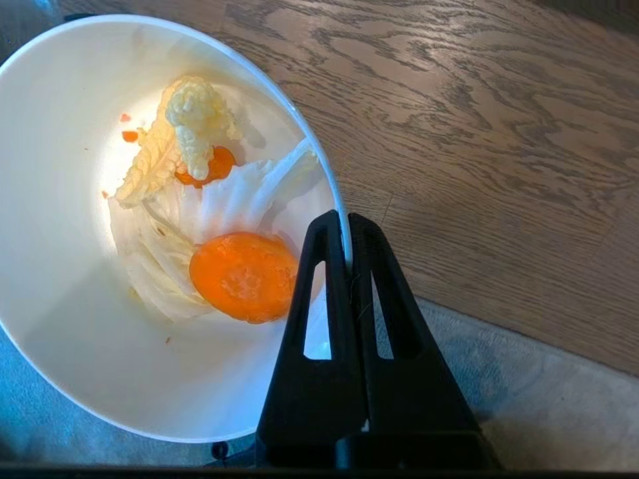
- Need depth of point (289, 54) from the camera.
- 57.8cm
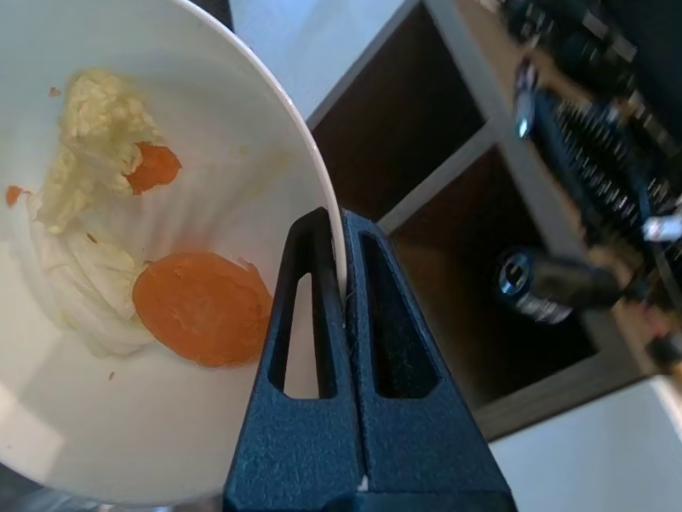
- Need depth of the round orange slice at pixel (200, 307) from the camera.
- 15.0cm
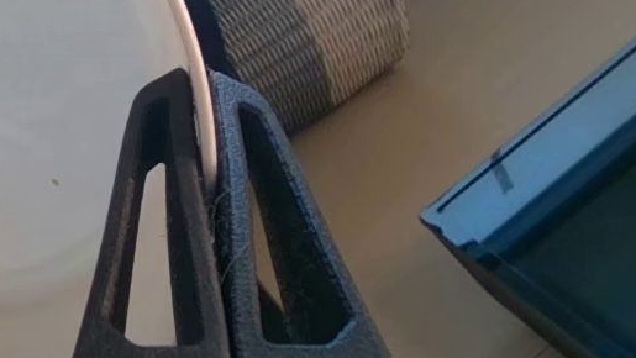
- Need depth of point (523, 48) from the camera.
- 116.2cm
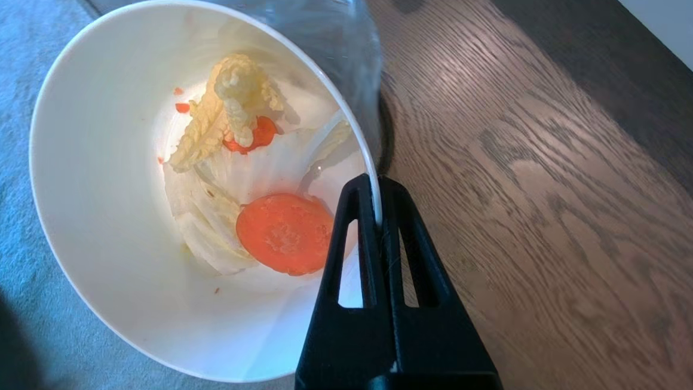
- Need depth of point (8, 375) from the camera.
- 79.3cm
